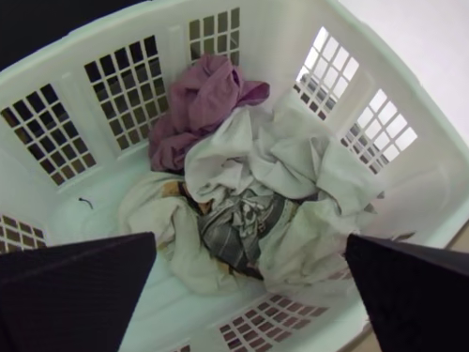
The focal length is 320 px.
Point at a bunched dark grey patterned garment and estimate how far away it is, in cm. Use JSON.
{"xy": [234, 231], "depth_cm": 41.1}
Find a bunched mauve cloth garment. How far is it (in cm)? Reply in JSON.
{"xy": [205, 99], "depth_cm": 42.3}
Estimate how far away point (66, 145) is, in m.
0.423
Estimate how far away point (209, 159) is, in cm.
42.4
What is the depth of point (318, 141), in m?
0.447
